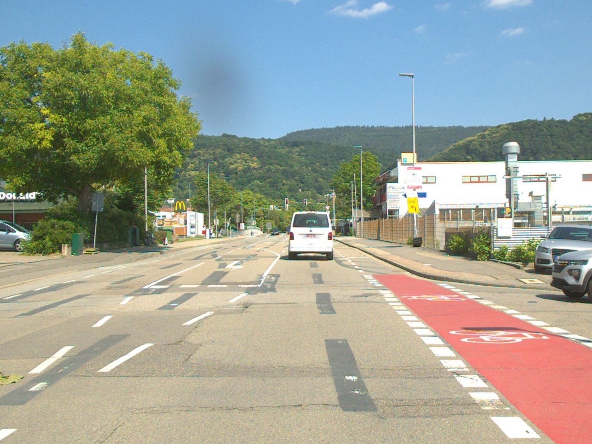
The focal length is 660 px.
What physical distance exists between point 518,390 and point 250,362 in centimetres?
288

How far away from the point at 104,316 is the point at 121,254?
25.5 meters

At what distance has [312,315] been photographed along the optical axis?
10856mm

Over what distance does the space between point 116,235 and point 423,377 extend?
36904mm

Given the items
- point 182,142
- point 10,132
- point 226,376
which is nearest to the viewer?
point 226,376

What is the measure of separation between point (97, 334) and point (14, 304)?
242 inches

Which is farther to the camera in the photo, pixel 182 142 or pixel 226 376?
pixel 182 142

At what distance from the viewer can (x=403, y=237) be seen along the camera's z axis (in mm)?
42864

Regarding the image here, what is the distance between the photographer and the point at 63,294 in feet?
53.2

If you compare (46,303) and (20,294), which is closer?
(46,303)

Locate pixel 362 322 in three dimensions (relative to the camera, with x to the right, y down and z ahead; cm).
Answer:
(100, 146, 1003)

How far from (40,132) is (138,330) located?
29.3 meters

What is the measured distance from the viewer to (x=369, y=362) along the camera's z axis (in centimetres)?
723

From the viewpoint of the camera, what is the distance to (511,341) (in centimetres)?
832

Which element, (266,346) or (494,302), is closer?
(266,346)

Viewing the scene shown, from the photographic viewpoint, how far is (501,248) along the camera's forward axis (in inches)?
880

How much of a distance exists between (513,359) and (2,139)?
32.4 meters

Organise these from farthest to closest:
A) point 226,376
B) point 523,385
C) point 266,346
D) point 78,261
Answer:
point 78,261, point 266,346, point 226,376, point 523,385

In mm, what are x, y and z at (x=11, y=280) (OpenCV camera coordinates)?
(-8923, 1742, 21379)

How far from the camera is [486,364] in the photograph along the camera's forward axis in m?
7.04

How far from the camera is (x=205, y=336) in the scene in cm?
889

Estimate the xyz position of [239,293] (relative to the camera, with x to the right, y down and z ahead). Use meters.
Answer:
(-1.24, 1.52, 14.86)

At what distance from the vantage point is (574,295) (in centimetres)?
1402
